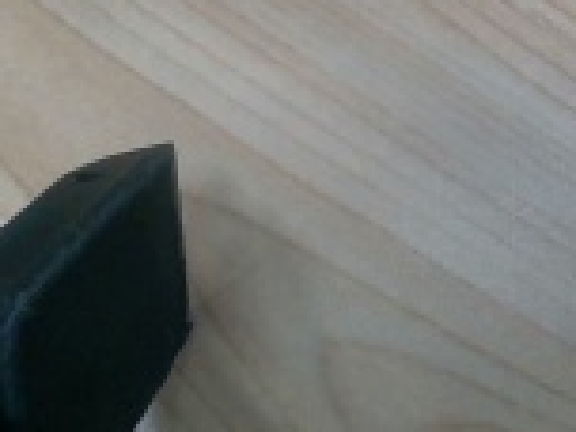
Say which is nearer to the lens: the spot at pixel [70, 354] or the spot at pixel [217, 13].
The spot at pixel [70, 354]
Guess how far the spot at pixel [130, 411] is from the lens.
3.2 inches
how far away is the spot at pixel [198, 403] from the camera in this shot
4.0 inches
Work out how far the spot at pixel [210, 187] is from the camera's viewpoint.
4.4 inches
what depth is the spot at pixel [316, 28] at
4.8 inches
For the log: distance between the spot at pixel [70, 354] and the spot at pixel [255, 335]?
1.4 inches
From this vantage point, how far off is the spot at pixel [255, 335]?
4.1 inches
